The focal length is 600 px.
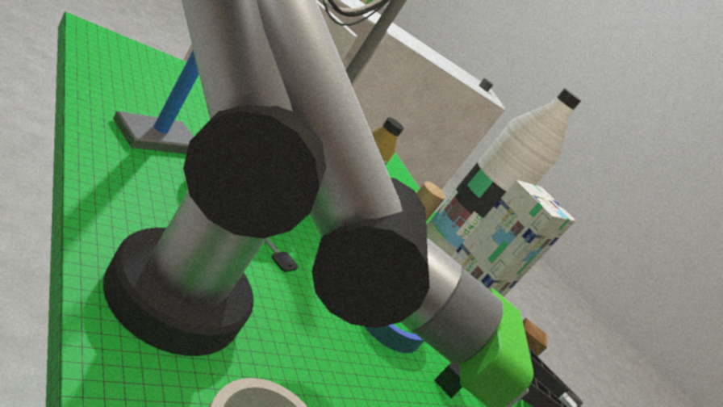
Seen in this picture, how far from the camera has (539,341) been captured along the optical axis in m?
0.815

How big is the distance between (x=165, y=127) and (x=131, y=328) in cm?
31.2

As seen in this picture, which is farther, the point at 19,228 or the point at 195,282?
the point at 19,228

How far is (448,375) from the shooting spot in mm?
659

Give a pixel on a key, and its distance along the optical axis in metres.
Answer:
[282, 258], 0.678 metres

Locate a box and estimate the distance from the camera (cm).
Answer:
(512, 237), 74.8 cm

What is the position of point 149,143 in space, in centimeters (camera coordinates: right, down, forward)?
(-24.5, -7.0, 69.1)

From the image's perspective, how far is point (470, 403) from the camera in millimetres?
676

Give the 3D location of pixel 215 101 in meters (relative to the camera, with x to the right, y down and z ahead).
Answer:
(-0.102, -0.072, 0.419)

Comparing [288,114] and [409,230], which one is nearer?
[288,114]

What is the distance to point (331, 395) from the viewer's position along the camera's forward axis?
0.555 metres

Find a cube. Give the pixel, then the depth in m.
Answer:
[449,379], 0.658 m

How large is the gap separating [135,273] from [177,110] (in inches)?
11.08

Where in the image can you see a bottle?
(502, 168)

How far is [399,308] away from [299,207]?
13.1 cm

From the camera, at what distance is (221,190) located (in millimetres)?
423

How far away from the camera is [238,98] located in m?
0.410

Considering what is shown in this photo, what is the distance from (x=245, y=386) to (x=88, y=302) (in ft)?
0.491

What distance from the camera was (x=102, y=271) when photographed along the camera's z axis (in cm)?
51.1

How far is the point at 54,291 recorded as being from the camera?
48.6cm

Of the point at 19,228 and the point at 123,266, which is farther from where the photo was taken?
the point at 19,228
